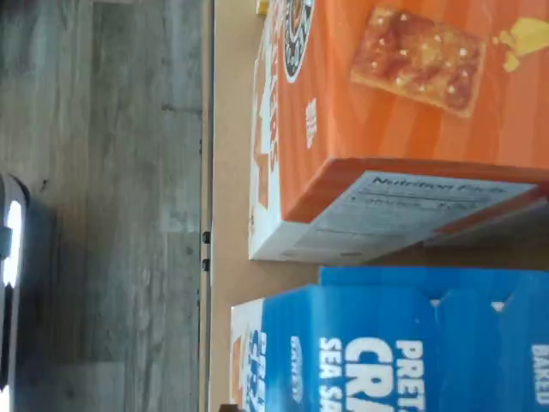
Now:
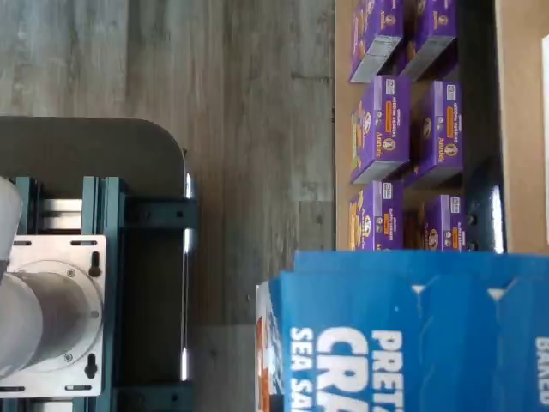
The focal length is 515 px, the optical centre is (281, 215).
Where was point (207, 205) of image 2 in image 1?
[66, 239]
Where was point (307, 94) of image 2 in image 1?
[178, 126]
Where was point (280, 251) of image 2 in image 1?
[146, 284]
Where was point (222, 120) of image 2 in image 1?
[87, 150]
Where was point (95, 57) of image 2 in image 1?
out of view
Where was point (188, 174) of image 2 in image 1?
[16, 203]
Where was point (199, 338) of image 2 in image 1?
[54, 378]
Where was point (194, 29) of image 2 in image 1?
[60, 59]
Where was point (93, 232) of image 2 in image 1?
out of view
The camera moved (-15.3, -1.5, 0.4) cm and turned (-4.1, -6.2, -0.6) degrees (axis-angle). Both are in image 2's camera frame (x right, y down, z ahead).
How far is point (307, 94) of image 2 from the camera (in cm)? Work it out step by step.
In image 1: (178, 126)
Lens distortion: small
With the camera's turn undone = (178, 126) rotated by (4.1, 6.2, 0.6) degrees = (235, 88)
Disparity in x = 235 - 307 = -72 px
Pixels from centre = 235 - 281 = -46 px
Depth = (focal length * move right - pixels from centre * move ahead) / disparity = (515 * (-15.3) - (-46) * 0.4) / (-72) = (-7879.5 - (-18.4)) / (-72) = -7861.1 / (-72) = 109.2 cm
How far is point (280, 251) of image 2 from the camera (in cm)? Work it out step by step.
In image 1: (146, 284)
Lens distortion: small
With the camera's turn undone = (146, 284) rotated by (4.1, 6.2, 0.6) degrees = (204, 245)
Disparity in x = 204 - 280 = -76 px
Pixels from centre = 204 - 281 = -77 px
Depth = (focal length * move right - pixels from centre * move ahead) / disparity = (515 * (-15.3) - (-77) * 0.4) / (-76) = (-7879.5 - (-30.8)) / (-76) = -7848.7 / (-76) = 103.3 cm
